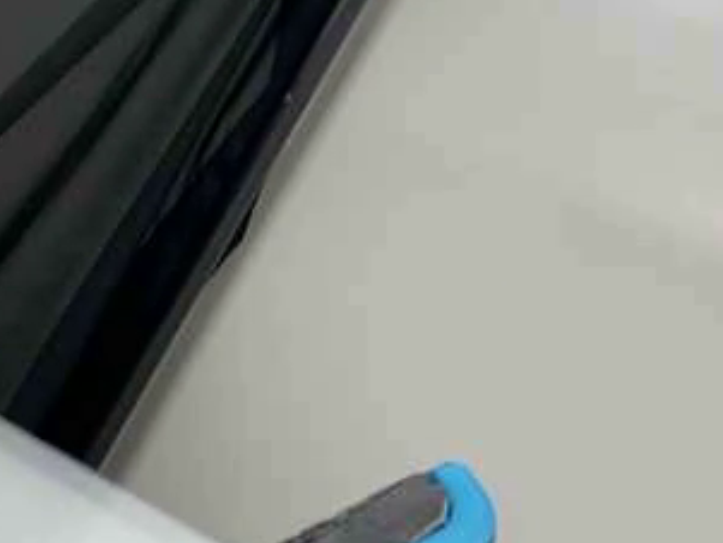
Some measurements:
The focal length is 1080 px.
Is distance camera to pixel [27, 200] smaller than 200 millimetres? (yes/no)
no
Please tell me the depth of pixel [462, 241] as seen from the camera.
roughly 547 millimetres
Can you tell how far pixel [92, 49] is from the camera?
roughly 498 millimetres
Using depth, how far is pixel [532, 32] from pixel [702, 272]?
roughly 155 millimetres
